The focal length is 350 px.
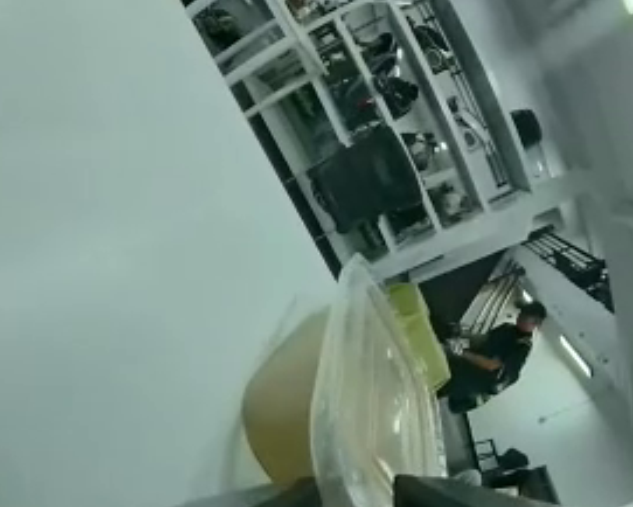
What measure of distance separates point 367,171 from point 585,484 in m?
4.653

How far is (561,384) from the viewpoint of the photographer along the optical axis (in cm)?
448.3

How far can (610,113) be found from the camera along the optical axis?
2518mm

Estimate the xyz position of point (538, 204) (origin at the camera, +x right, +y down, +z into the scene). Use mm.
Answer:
(2095, -532, 3003)

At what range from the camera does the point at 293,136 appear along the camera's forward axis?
10.281 ft

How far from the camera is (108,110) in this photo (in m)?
0.212

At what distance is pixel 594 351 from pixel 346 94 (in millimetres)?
4803

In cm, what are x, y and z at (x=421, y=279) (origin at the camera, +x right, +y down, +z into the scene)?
(167.7, 39.0, 547.6)

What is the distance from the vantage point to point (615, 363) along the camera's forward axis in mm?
3729

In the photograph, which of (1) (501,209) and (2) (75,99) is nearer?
(2) (75,99)

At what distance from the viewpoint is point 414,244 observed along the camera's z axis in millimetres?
3103

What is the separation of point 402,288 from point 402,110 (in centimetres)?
146.2

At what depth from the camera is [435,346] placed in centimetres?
239.3

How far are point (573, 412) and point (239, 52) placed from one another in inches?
234.12

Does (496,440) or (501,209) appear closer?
(501,209)

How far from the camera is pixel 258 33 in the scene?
246.2cm

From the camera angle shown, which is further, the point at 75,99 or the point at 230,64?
the point at 230,64
